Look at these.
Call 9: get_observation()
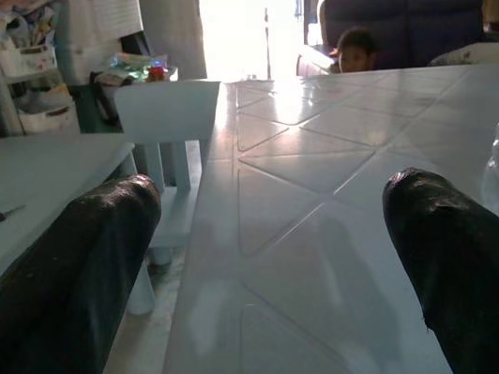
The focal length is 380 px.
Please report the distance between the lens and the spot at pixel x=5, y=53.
Close to 121.8 cm.
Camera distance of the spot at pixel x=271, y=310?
18.0 cm or so.
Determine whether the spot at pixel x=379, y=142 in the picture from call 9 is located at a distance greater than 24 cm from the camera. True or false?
True
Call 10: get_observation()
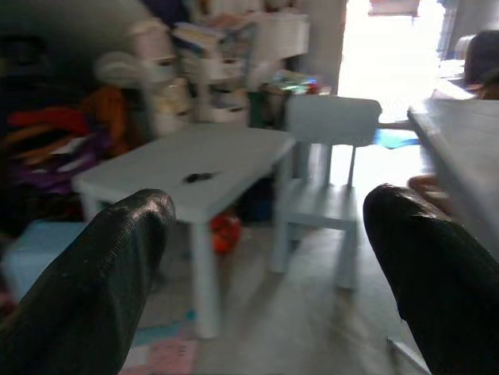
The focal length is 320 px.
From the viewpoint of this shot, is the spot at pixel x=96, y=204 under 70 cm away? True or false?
False
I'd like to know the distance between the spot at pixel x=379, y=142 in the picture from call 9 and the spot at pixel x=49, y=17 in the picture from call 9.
That's roughly 135.7 cm.
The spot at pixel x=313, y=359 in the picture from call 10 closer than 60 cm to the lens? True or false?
False
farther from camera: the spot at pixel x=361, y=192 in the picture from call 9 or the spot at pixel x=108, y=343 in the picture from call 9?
The spot at pixel x=361, y=192 in the picture from call 9 is more distant.
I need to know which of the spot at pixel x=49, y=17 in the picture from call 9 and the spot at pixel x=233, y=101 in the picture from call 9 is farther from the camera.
That's the spot at pixel x=49, y=17 in the picture from call 9.
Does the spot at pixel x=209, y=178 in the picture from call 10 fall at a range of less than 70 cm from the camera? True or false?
False
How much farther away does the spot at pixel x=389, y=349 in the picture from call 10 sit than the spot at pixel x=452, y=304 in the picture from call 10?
My estimate is 84.5 cm.
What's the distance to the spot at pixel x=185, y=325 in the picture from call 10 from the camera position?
It's about 99.8 cm away.
